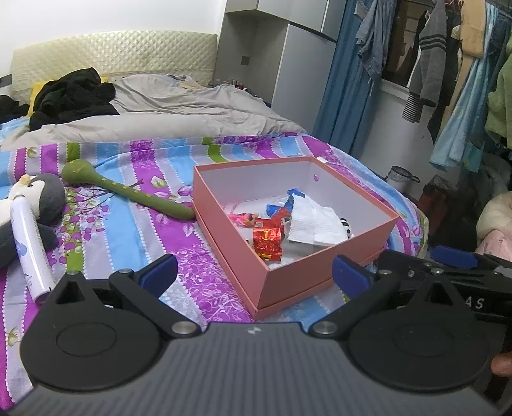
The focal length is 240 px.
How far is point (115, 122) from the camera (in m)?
0.710
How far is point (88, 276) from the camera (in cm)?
33.2
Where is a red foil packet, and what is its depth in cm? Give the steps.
Position in the image: (267, 231)
Endpoints: (253, 239), (281, 239)
Span in pixels = 281 - 253 = 28 px
True span ≈ 5.5 cm
Depth = focal length × true span / span in pixels = 240 × 5.5 / 28 = 47.1 cm
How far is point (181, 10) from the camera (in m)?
1.509
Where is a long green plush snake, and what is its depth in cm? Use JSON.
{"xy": [79, 171], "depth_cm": 53.0}
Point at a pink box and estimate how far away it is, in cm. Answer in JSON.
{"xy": [265, 289], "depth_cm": 30.3}
